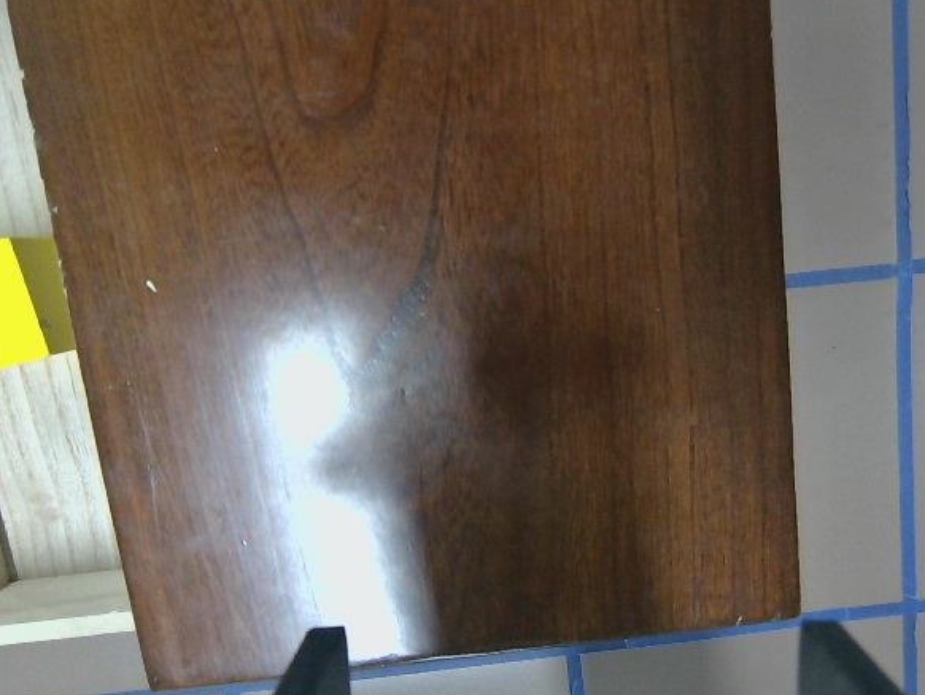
<question>In this picture, the yellow block at pixel 21,339 is left of the gripper or right?</question>
<answer>Pretty sure it's left.</answer>
<question>How much reach is still needed along the approach axis to get level with the yellow block at pixel 21,339?</question>
<answer>About 148 millimetres along the axis.</answer>
